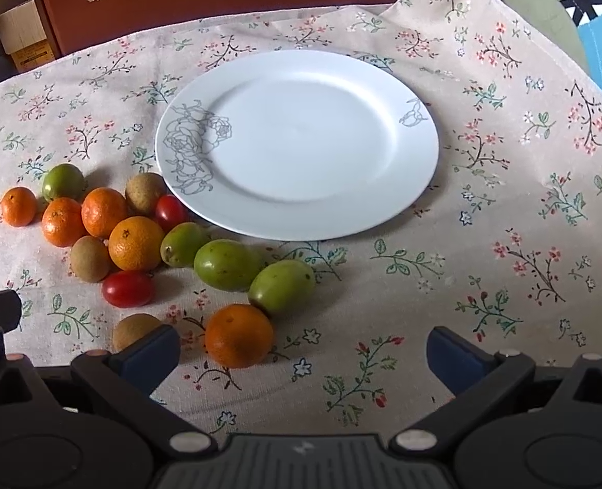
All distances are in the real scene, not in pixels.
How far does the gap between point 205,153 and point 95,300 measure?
126 mm

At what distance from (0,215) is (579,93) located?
1.512 ft

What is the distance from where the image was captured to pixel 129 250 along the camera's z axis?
0.202 meters

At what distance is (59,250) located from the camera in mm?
227

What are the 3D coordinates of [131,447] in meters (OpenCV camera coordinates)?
(-0.028, 0.033, 0.052)

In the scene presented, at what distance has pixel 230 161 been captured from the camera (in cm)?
26.2

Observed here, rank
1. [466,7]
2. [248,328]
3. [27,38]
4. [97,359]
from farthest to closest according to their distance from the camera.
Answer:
[27,38], [466,7], [248,328], [97,359]

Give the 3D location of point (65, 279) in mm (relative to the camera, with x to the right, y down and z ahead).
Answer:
(-153, 23, 216)

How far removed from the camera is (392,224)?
0.780ft

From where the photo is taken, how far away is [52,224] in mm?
211

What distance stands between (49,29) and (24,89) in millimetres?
76

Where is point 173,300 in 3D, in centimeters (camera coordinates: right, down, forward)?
(-7.3, 3.2, 21.0)

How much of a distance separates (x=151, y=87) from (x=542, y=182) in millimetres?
353

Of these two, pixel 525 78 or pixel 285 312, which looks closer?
pixel 285 312

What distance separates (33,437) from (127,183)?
235 millimetres

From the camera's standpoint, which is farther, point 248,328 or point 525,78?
point 525,78

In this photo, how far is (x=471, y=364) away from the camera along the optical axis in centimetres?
9.5

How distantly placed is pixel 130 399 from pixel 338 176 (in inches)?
8.33

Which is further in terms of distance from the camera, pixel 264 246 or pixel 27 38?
pixel 27 38

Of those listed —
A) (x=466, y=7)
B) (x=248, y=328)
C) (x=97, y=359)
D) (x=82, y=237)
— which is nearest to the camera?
(x=97, y=359)

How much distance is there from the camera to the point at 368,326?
0.668 ft

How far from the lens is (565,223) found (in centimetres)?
24.4

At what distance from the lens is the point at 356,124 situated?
0.937 ft
